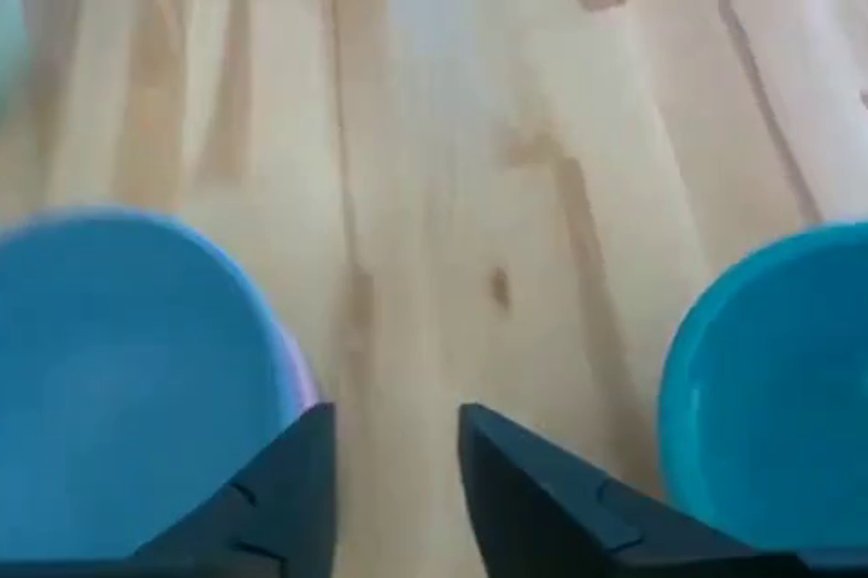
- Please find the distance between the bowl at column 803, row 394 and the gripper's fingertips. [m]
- 0.193 m.
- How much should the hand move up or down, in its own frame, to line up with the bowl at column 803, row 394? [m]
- 0.046 m down.
